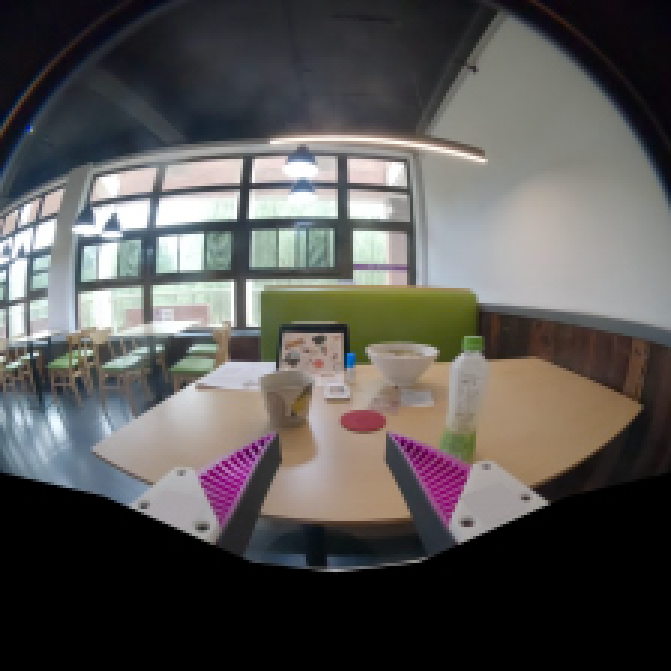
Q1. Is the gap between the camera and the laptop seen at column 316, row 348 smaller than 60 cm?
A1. nope

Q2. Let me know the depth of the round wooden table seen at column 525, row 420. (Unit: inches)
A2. roughly 16.3 in

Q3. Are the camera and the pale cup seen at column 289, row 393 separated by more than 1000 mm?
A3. nope

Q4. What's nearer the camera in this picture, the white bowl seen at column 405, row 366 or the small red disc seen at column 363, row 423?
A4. the small red disc

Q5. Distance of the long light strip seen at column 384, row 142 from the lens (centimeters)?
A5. roughly 107.3 cm

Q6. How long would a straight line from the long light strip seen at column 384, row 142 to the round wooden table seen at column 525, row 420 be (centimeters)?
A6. roughly 135.8 cm

